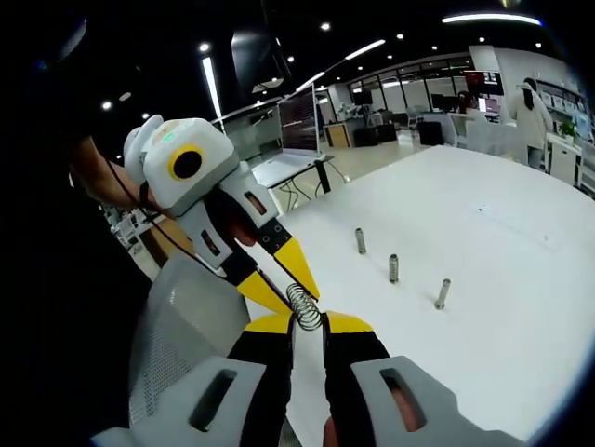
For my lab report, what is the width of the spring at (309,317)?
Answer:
Probably around 0.017m.
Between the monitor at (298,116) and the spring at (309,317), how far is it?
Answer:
I'd say 0.676m.
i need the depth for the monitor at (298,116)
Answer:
I'd estimate 0.622m.
